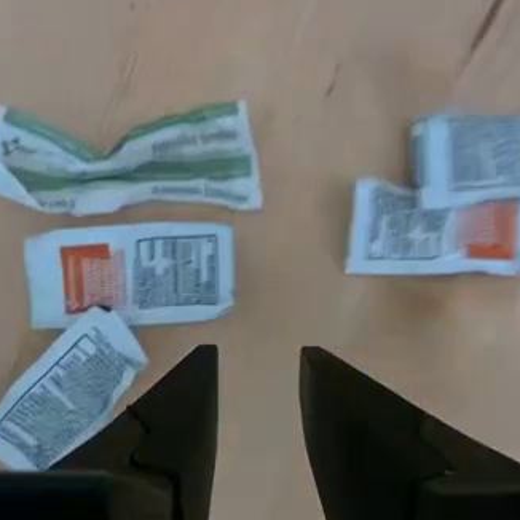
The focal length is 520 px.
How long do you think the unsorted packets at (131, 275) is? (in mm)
60 mm
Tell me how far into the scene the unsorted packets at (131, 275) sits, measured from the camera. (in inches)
5.9 in
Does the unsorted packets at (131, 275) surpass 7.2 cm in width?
no
